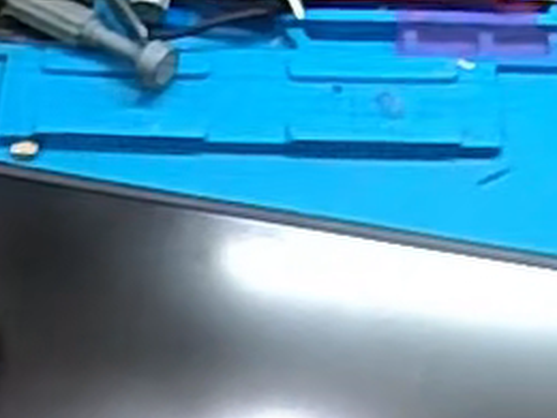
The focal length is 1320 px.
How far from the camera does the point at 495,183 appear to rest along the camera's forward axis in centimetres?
49.1

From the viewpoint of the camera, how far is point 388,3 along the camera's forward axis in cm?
52.0

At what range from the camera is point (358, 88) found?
50.3cm

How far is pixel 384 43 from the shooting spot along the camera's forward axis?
51.7 centimetres

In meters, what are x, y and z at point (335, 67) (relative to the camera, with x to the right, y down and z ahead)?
(0.022, -0.055, 0.507)

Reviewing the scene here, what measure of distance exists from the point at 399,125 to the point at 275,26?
6.9 cm

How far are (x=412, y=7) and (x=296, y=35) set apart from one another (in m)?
0.048

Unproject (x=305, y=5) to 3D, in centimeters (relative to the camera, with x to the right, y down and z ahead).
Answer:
(1.1, -8.0, 51.2)

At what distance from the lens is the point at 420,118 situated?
496 mm

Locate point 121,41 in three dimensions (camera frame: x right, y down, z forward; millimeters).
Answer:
(-60, -64, 496)

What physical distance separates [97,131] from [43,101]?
1.10 inches

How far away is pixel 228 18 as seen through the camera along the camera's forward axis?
1.700 ft

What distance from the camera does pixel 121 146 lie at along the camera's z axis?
19.36 inches

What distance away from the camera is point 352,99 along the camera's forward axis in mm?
500

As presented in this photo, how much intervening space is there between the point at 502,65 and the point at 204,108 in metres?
0.117

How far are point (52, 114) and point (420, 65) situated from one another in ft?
0.470

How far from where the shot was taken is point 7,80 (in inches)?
19.92
